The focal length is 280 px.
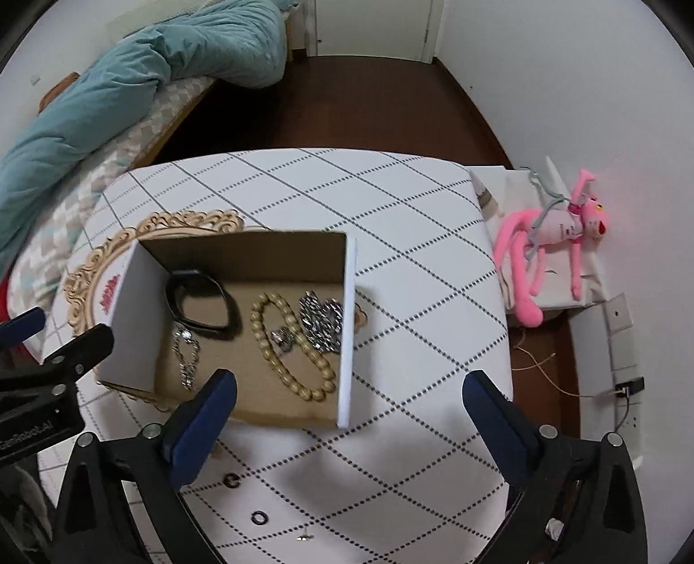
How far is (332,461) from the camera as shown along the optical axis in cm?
17.4

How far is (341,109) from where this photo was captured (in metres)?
1.127

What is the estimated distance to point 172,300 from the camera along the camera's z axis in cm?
21.2

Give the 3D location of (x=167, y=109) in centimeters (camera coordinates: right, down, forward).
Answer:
(-42.8, -41.8, 45.7)

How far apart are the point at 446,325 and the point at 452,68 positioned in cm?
186.4

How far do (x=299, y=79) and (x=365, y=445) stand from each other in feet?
5.816

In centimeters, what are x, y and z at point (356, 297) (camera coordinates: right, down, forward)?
(0.8, 1.3, 23.3)

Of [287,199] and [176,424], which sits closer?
[176,424]

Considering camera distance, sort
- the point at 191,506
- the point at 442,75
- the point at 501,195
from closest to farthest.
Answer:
the point at 191,506, the point at 501,195, the point at 442,75

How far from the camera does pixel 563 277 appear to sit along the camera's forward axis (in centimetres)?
52.7

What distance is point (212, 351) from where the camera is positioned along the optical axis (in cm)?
20.7

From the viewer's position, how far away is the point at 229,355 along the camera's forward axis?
0.206 meters

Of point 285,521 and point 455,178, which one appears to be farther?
point 455,178

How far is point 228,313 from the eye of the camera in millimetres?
206

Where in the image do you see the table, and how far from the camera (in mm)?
[396, 222], 268 mm

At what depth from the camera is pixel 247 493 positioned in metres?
0.158

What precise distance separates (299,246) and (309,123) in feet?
3.669

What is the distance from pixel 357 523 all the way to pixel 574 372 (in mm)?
732
